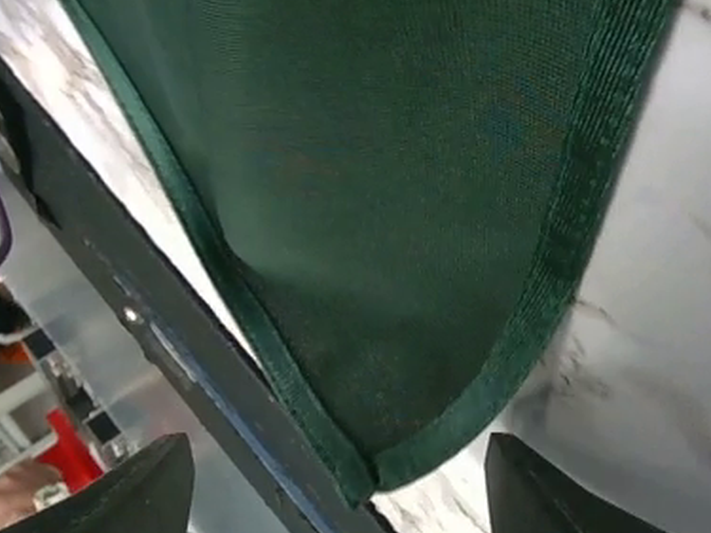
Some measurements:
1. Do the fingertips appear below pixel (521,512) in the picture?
No.
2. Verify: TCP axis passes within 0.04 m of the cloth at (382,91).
No.
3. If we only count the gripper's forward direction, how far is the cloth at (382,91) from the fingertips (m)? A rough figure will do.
0.02 m.
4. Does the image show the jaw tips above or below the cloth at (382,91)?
Below.
